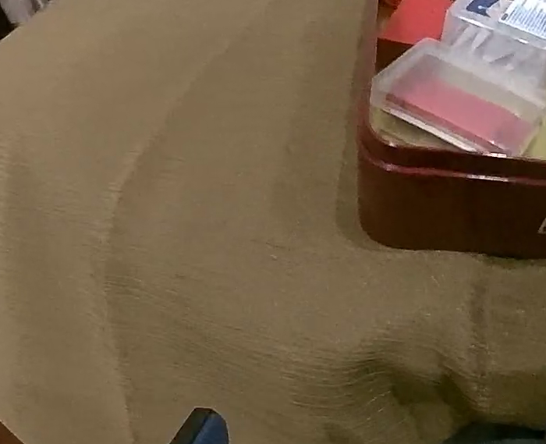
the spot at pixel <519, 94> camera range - 18.0 centimeters
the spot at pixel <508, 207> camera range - 13.9 centimeters
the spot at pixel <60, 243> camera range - 22.1 centimeters
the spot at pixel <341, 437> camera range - 16.0 centimeters
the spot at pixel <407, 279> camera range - 16.8 centimeters
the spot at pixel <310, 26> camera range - 28.3 centimeters
